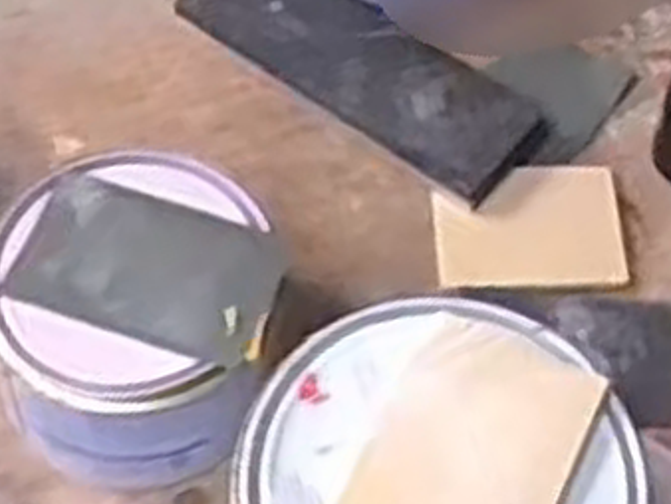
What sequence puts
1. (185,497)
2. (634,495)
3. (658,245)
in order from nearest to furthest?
(634,495) < (185,497) < (658,245)

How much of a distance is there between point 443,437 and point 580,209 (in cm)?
26.5

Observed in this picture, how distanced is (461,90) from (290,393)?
302 millimetres

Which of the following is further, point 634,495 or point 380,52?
point 380,52

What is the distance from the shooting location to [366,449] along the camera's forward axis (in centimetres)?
57.9

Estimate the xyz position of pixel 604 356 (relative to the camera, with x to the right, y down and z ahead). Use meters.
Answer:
(0.141, 0.055, 0.780)

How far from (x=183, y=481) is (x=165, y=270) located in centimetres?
10.5

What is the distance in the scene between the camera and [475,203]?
817 mm

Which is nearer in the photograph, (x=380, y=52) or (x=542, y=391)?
(x=542, y=391)

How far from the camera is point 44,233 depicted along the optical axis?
702mm

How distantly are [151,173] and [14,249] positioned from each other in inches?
2.84

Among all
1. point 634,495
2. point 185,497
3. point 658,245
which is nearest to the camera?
point 634,495

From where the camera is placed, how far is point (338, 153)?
843 mm

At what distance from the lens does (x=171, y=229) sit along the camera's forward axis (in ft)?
2.312

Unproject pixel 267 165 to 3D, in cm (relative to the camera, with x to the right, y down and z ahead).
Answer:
(-3.8, -4.8, 84.2)

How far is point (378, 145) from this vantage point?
33.04 inches

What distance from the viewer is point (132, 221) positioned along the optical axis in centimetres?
70.5

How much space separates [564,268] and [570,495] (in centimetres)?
23.6

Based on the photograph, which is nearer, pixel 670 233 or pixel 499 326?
pixel 499 326

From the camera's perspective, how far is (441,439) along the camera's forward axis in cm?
58.1

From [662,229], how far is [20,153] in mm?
359

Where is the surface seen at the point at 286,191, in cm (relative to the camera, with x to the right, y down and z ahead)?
(-2.7, -3.4, 83.8)

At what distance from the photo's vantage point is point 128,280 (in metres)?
0.689
